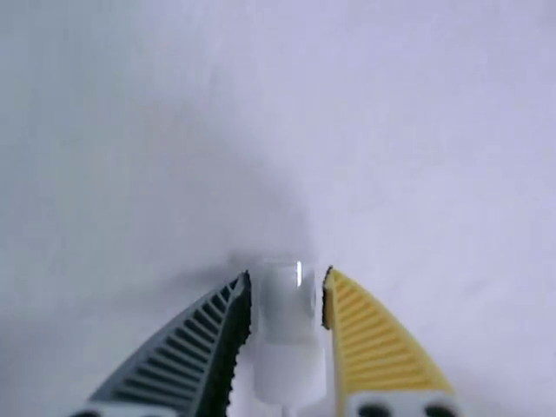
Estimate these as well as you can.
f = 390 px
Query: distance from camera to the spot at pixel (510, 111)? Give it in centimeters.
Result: It's about 14.6 centimeters away.
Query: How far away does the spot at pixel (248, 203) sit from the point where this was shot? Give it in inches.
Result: 5.7 inches from the camera.
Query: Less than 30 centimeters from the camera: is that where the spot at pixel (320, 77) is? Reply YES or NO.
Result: YES
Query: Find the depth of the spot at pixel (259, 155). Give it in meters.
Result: Depth: 0.141 meters.
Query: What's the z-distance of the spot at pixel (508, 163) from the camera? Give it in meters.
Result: About 0.149 meters.
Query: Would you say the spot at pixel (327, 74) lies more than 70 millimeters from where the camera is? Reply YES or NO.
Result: YES
